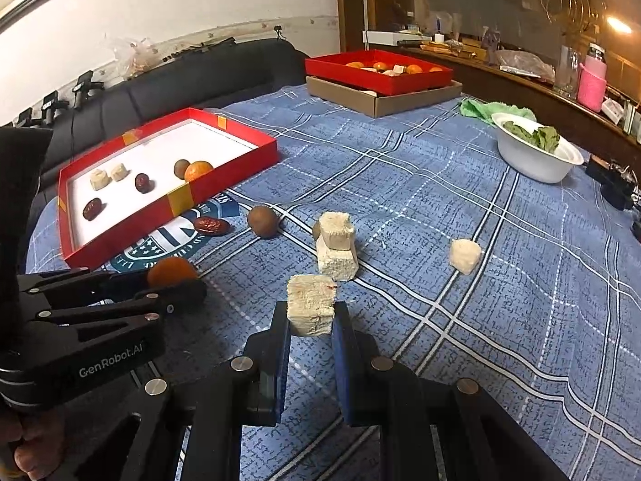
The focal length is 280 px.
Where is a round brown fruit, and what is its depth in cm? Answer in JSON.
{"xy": [262, 221], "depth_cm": 21.4}
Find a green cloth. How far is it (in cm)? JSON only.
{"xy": [476, 109], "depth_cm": 42.5}
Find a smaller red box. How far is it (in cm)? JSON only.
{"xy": [329, 66], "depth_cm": 47.4}
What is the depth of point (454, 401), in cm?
5.7
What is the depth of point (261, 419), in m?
0.062
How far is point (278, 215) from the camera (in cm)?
23.6
